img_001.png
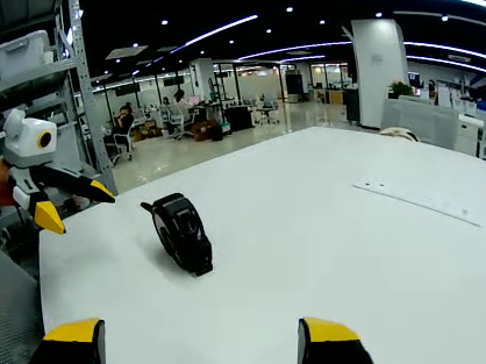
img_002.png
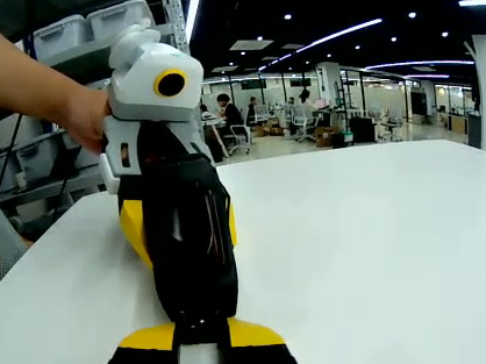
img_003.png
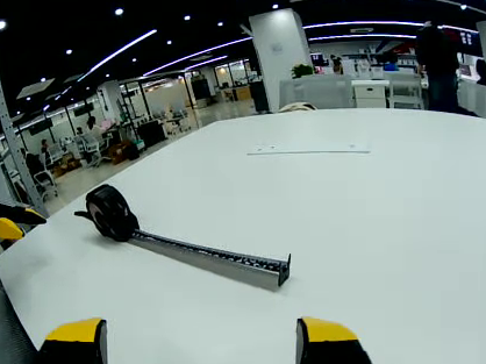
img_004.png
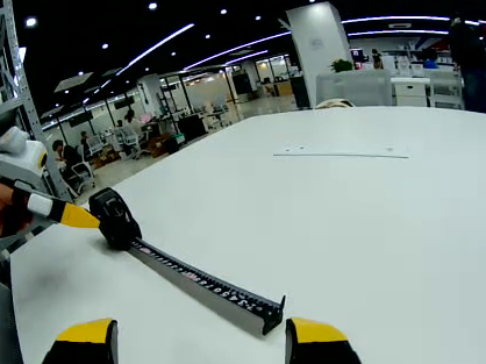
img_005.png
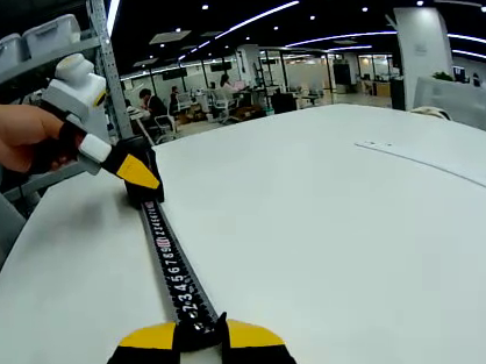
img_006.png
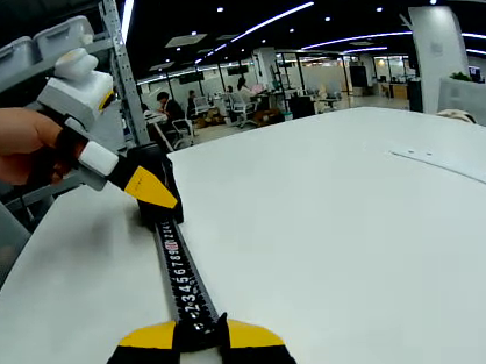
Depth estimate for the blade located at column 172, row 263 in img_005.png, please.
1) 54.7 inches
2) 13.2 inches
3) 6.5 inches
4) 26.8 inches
3)
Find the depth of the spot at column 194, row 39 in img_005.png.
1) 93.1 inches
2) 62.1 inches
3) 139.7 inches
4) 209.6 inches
4)
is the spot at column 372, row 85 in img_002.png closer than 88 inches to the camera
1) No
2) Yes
1)
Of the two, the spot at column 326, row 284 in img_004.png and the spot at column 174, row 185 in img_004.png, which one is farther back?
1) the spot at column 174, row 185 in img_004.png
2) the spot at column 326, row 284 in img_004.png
1)
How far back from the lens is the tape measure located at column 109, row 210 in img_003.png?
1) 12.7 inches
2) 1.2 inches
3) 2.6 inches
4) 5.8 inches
1)
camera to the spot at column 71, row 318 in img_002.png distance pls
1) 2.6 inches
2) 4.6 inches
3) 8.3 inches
2)
